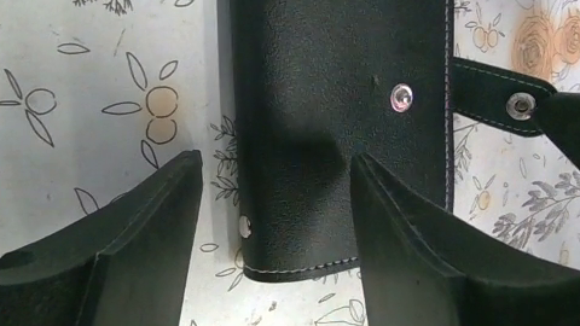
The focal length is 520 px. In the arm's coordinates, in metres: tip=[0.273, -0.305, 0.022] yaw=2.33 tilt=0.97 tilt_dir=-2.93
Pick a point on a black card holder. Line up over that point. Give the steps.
Black card holder: at (340, 4)
Spot straight below the gripper: (274, 161)
Gap right in the image ≈ 0.021 m
Gap up in the image ≈ 0.046 m
Image right, in the arm's axes = (cos(yaw), sin(yaw)) = (cos(2.33), sin(2.33)) = (-0.688, 0.725)
Image up, in the arm's axes = (-sin(yaw), cos(yaw)) = (-0.725, -0.688)
Move = gap right × image right + gap up × image up = 0.021 × (-0.688, 0.725) + 0.046 × (-0.725, -0.688) = (-0.048, -0.016) m
New position = tip + move = (0.273, -0.305) + (-0.048, -0.016) = (0.225, -0.321) m
Distance to move = √((-0.048)² + (-0.016)²) = 0.051 m
Lined up before moving (within 0.02 m)? 0.051 ≥ 0.02, so no
